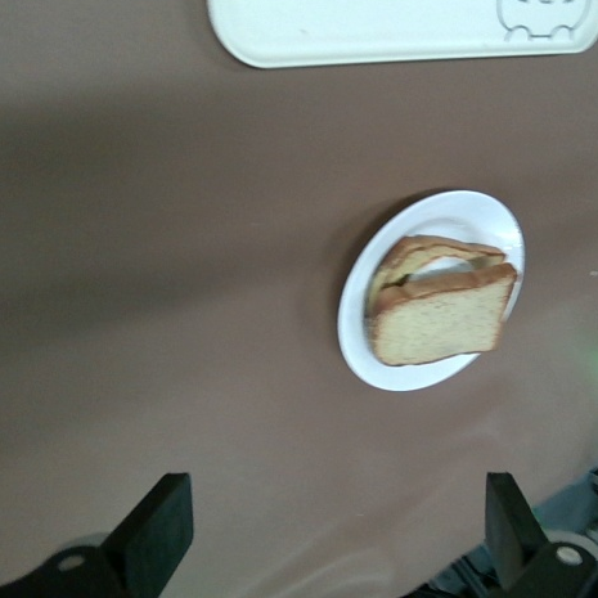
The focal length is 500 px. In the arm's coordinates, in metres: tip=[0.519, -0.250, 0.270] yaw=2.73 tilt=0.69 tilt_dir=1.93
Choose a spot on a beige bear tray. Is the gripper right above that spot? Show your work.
Beige bear tray: pixel (271, 25)
Where the gripper would land: (170, 212)
Error right in the picture ≈ 0.095 m
Error up in the picture ≈ 0.118 m
Picture right, in the arm's axes = (cos(yaw), sin(yaw)) = (cos(2.73), sin(2.73)) = (-0.916, 0.400)
Picture up, in the arm's axes = (-sin(yaw), cos(yaw)) = (-0.400, -0.916)
Move = error right × picture right + error up × picture up = 0.095 × (-0.916, 0.400) + 0.118 × (-0.400, -0.916) = (-0.134, -0.070) m
Goal = tip + move = (0.519, -0.250) + (-0.134, -0.070) = (0.385, -0.320) m
Distance to move = √((-0.134)² + (-0.070)²) = 0.151 m
Lined up (within 0.02 m)? 0.151 ≥ 0.02, so no
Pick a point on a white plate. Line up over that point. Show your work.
White plate: pixel (461, 215)
Where the gripper would land: (170, 212)
Error right in the picture ≈ 0.255 m
Error up in the picture ≈ -0.052 m
Picture right, in the arm's axes = (cos(yaw), sin(yaw)) = (cos(2.73), sin(2.73)) = (-0.916, 0.400)
Picture up, in the arm's axes = (-sin(yaw), cos(yaw)) = (-0.400, -0.916)
Move = error right × picture right + error up × picture up = 0.255 × (-0.916, 0.400) + (-0.052) × (-0.400, -0.916) = (-0.213, 0.150) m
Goal = tip + move = (0.519, -0.250) + (-0.213, 0.150) = (0.306, -0.100) m
Distance to move = √((-0.213)² + 0.150²) = 0.261 m
Lined up before the move (within 0.02 m)? 0.261 ≥ 0.02, so no
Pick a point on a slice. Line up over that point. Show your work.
Slice: pixel (428, 320)
Where the gripper would land: (170, 212)
Error right in the picture ≈ 0.196 m
Error up in the picture ≈ -0.135 m
Picture right, in the arm's axes = (cos(yaw), sin(yaw)) = (cos(2.73), sin(2.73)) = (-0.916, 0.400)
Picture up, in the arm's axes = (-sin(yaw), cos(yaw)) = (-0.400, -0.916)
Move = error right × picture right + error up × picture up = 0.196 × (-0.916, 0.400) + (-0.135) × (-0.400, -0.916) = (-0.126, 0.202) m
Goal = tip + move = (0.519, -0.250) + (-0.126, 0.202) = (0.393, -0.048) m
Distance to move = √((-0.126)² + 0.202²) = 0.238 m
Lined up before the move (within 0.02 m)? 0.238 ≥ 0.02, so no
